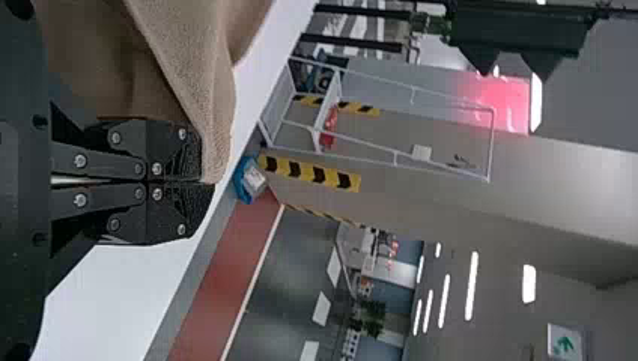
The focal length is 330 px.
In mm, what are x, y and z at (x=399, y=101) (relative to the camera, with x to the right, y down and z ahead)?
(583, -599, 2518)

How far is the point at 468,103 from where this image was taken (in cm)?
225.9

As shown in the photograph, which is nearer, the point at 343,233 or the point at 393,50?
the point at 393,50

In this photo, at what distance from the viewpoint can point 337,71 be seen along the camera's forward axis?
90.79 inches

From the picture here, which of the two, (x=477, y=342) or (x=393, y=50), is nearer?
(x=393, y=50)

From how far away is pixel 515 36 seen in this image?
6.083ft

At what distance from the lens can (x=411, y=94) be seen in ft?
8.121

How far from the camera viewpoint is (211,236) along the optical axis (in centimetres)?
210.9

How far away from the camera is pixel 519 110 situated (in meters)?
2.438

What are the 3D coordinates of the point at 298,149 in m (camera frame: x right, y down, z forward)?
(-0.186, -0.218, 2.416)

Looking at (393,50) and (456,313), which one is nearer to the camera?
(393,50)

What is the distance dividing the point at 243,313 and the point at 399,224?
1.624 meters

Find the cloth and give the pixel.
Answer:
[214,98]

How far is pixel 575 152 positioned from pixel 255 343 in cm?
333.2

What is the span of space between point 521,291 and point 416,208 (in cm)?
255.4

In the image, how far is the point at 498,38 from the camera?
1884mm

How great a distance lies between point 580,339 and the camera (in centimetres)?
245.8

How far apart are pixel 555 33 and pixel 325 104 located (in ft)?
4.497
